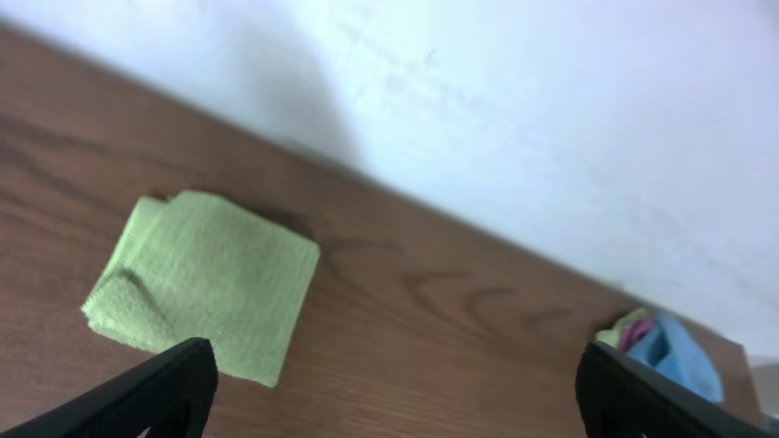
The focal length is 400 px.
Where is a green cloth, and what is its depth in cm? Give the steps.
Position in the image: (207, 275)
Edge pixels: (114, 251), (298, 312)
Apparent span = √((298 - 114)² + (312 - 251)²) = 194 px
Actual span ≈ 15.4 cm
Distance = focal length · actual span / apparent span = 400 · 15.4 / 194 = 31.8 cm
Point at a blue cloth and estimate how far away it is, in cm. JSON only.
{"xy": [666, 351], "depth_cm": 54.9}
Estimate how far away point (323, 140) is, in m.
0.462
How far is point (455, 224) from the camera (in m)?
0.537
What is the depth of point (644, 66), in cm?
34.9
